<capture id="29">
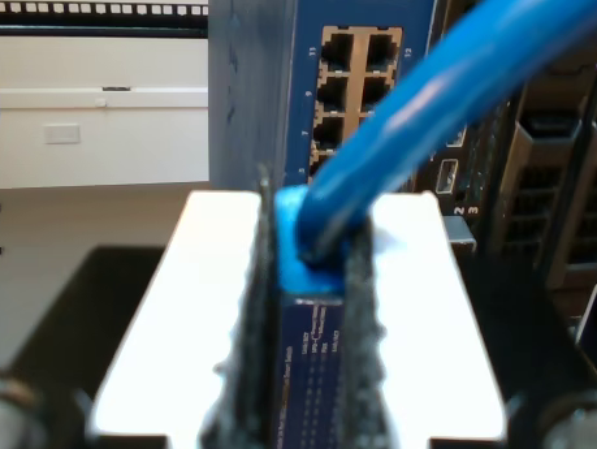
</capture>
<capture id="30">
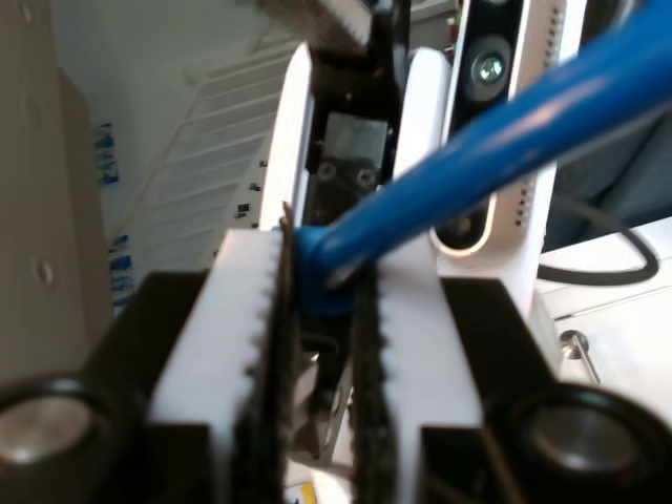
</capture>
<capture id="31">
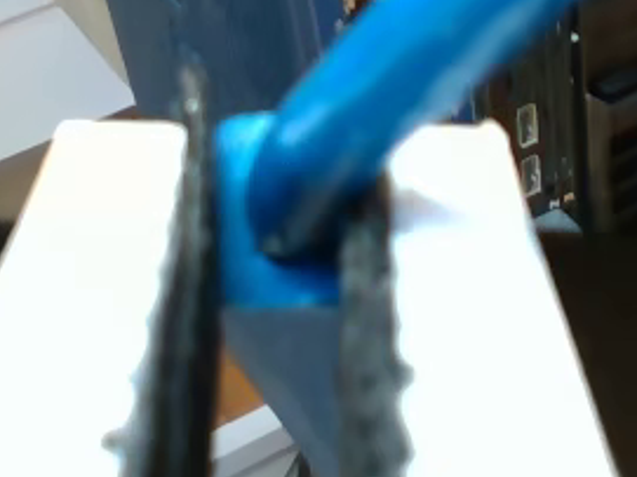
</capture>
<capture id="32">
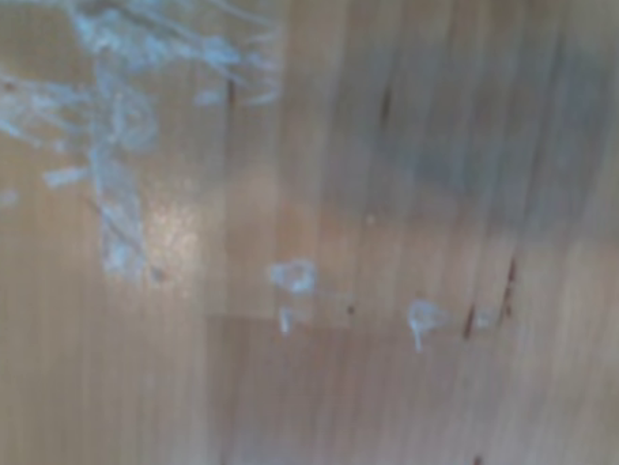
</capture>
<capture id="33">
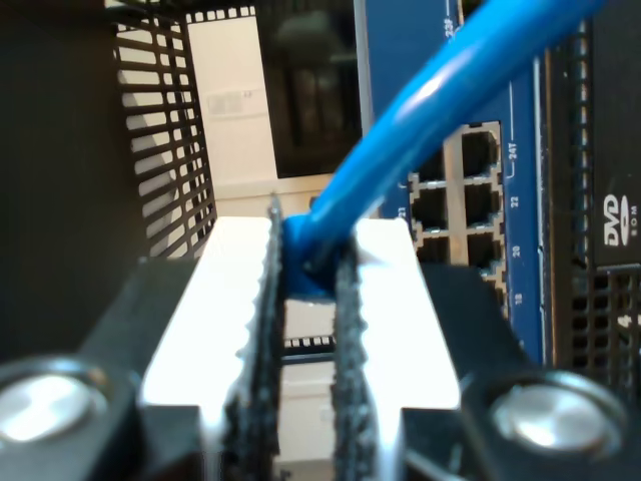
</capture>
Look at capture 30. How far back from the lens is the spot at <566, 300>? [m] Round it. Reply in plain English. About 1.6m.
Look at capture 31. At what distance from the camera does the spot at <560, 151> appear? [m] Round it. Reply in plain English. Looks like 0.4m.
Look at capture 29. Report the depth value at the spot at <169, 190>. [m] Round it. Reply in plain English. 3.9m from the camera.
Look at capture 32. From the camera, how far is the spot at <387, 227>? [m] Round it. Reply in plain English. It's 0.1m away.
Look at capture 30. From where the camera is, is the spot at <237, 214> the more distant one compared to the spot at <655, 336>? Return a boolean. True
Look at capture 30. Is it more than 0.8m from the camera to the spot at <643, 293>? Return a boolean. True
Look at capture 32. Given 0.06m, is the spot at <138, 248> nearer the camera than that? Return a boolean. False
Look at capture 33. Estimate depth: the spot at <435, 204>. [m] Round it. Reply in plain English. Maybe 0.2m.
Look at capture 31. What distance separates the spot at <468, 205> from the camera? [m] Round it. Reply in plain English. About 0.1m.
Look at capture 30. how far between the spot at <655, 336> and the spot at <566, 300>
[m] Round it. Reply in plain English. Close to 0.2m.
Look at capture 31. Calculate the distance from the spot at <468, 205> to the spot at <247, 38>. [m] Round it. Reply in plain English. About 0.3m.
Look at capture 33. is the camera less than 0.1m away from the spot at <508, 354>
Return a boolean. True
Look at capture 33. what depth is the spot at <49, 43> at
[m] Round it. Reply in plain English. Looks like 0.3m.
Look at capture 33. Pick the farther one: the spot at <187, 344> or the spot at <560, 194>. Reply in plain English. That's the spot at <560, 194>.
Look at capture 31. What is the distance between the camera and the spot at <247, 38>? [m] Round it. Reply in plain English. About 0.4m.
